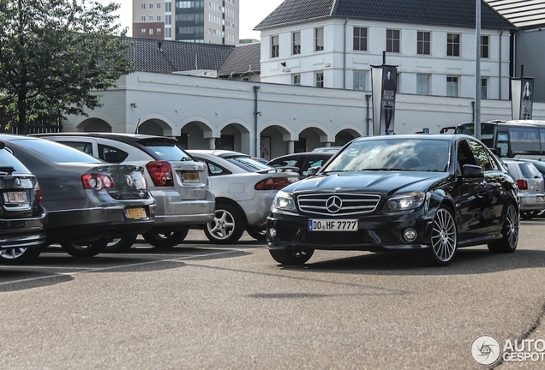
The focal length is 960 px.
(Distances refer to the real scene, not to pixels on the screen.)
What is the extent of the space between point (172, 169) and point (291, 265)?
10.4 feet

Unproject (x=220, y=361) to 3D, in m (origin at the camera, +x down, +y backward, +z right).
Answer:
(0.99, -5.42, -0.29)

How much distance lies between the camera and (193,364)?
5336mm

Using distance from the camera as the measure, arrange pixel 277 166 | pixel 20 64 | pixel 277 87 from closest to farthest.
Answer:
pixel 277 166 → pixel 20 64 → pixel 277 87

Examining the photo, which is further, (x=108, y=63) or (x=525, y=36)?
(x=525, y=36)

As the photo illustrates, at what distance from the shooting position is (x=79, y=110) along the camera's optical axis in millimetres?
37219

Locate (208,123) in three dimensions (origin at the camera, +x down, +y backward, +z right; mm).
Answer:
(-3010, -47312, -3137)

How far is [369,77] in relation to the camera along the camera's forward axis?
206 feet

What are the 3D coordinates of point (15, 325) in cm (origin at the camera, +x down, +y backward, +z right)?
(99, -674, -180)

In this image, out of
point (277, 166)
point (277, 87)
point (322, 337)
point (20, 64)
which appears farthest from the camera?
point (277, 87)

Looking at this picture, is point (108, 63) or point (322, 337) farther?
point (108, 63)

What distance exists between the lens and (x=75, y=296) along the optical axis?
324 inches

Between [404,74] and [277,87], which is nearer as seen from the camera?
[277,87]

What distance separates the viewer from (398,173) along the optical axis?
10836 millimetres

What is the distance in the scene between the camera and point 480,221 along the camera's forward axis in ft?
38.3

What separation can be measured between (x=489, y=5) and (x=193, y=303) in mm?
67067

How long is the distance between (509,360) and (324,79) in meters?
58.3

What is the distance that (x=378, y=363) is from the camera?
210 inches

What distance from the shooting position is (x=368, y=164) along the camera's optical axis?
11430mm

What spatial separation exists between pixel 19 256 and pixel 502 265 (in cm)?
550

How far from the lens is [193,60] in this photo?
76438 mm

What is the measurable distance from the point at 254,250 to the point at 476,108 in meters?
24.2

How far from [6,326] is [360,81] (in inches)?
2261
